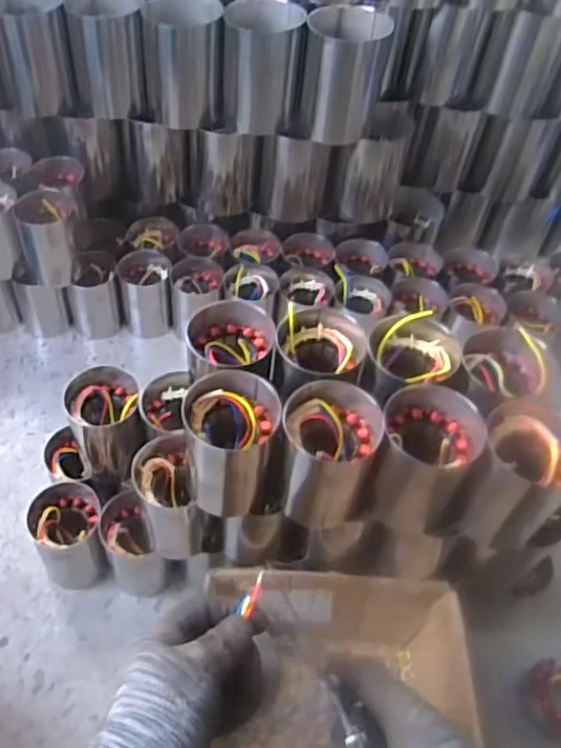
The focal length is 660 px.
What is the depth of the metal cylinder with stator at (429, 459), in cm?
67.9
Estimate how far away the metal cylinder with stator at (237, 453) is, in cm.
67.7
